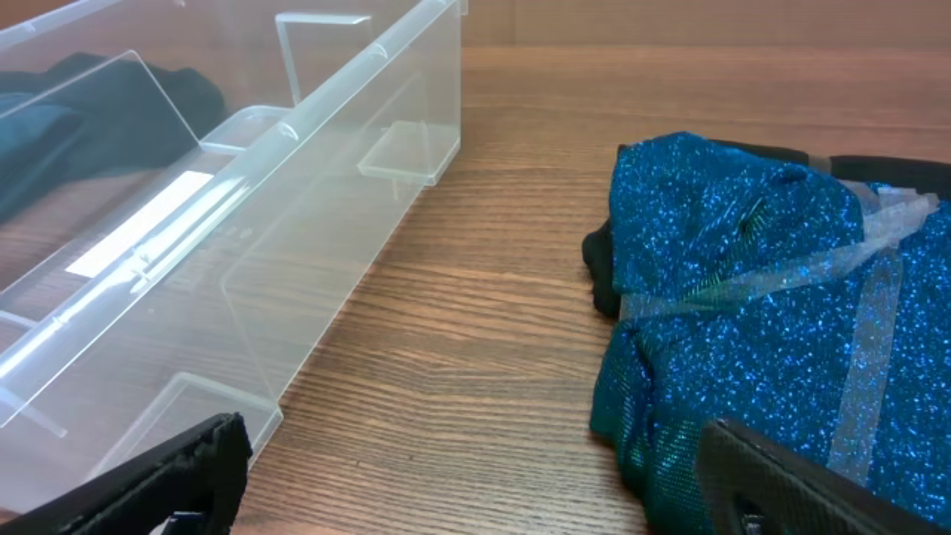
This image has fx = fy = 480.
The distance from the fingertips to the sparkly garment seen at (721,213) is 0.168 metres.
